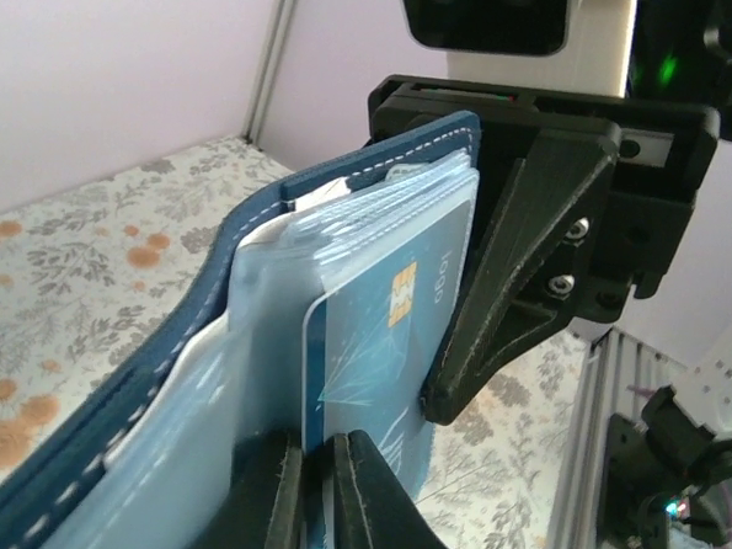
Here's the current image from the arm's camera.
viewer distance to the light blue plastic card near [389, 367] (centimetres) ... 11
camera distance difference the spot at pixel [719, 291] vs the spot at pixel [511, 44] (centimetres) ... 67
lens-to-spot at pixel [19, 46] distance (centimetres) ... 51
the spot at pixel [487, 259] depth (from camera) (centimetres) ... 14
the spot at pixel [457, 280] z distance from camera (centimetres) ... 13
front-most of the spot at pixel [52, 378], the spot at pixel [352, 219] ... spot at pixel [352, 219]
Euclidean distance the light blue plastic card near [389, 367] to the spot at pixel [19, 46] (centimetres) ... 60
